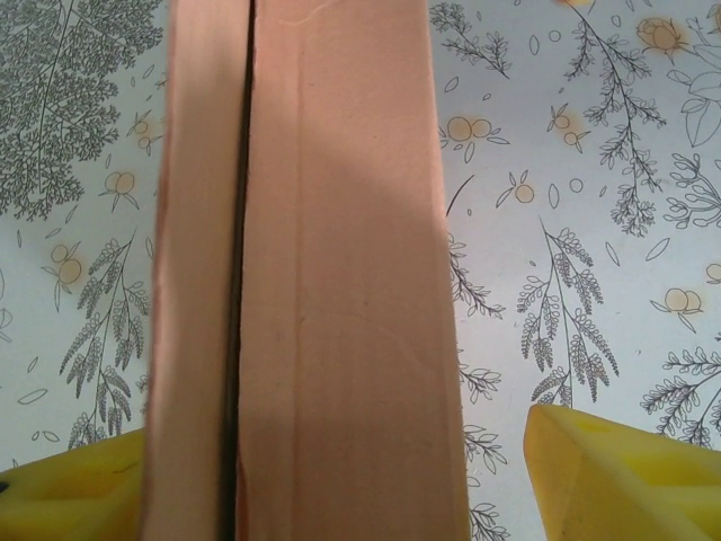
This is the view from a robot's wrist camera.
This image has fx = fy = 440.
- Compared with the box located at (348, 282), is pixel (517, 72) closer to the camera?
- No
